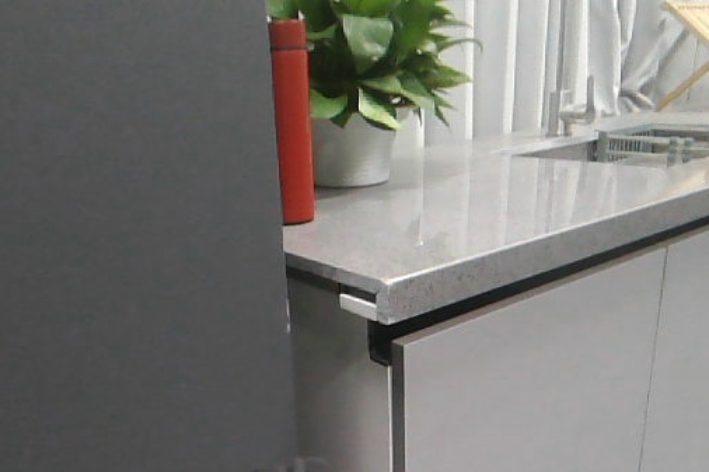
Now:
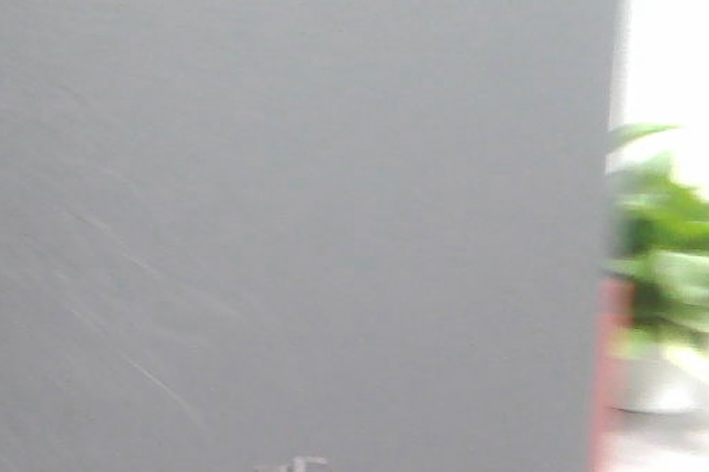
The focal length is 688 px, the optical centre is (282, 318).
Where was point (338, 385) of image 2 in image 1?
out of view
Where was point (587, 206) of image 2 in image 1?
out of view
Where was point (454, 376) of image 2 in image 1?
out of view
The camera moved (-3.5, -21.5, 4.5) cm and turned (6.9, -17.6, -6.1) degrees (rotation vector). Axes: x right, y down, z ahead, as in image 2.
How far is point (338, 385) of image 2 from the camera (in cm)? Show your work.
In image 1: out of view, so can't triangulate
Depth by eye ≈ 29.0 cm
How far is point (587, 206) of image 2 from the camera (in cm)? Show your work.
In image 1: out of view, so can't triangulate
Depth by eye ≈ 30.6 cm
